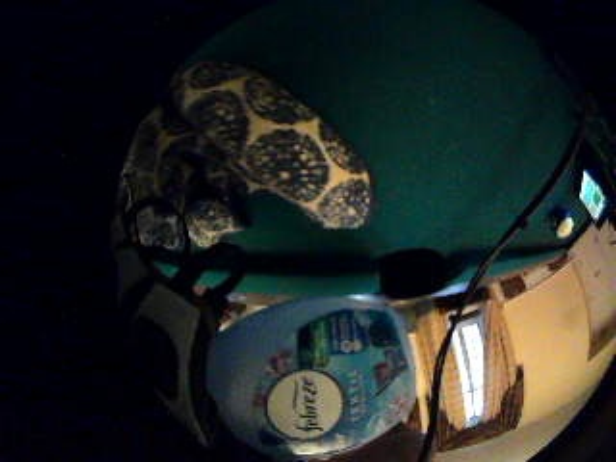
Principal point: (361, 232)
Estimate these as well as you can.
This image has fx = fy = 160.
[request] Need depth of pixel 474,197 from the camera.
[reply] 12.4 centimetres
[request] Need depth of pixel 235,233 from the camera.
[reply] 14.1 centimetres
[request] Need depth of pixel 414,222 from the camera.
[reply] 15.0 centimetres
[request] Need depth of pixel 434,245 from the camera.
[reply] 18.2 centimetres
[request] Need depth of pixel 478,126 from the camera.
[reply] 7.3 centimetres
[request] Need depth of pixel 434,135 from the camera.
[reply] 8.5 centimetres
